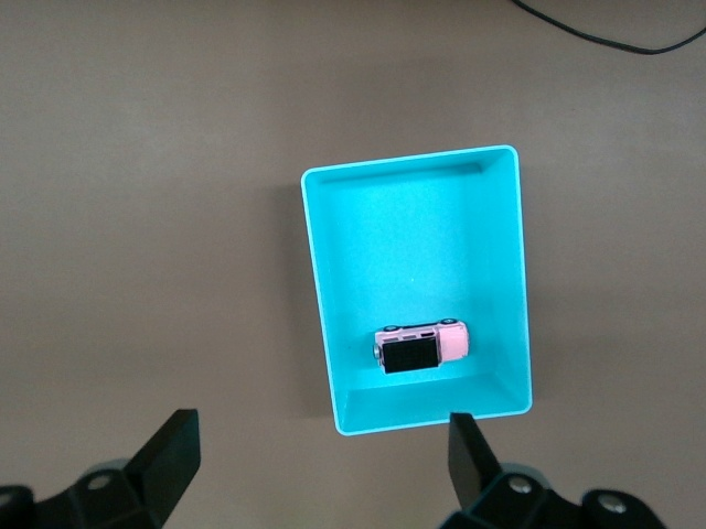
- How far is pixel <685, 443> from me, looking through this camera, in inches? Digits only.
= 24.6
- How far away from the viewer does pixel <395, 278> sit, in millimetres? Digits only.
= 583
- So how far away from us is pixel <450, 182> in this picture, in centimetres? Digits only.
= 56.3
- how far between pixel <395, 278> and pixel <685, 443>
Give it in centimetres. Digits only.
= 50.0
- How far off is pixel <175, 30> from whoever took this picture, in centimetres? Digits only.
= 53.3
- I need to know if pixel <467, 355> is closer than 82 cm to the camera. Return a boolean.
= True
